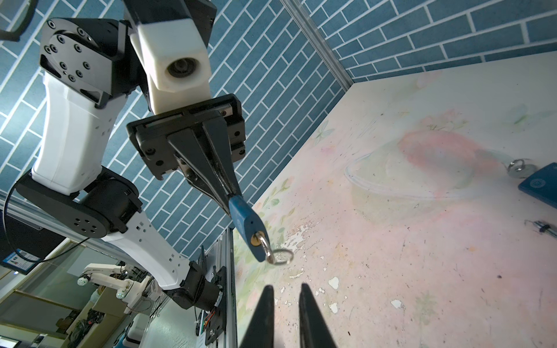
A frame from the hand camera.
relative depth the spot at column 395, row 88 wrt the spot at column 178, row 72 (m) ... 0.401
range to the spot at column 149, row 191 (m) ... 0.713
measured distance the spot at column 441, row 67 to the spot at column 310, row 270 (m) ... 0.510
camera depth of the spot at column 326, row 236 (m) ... 0.403
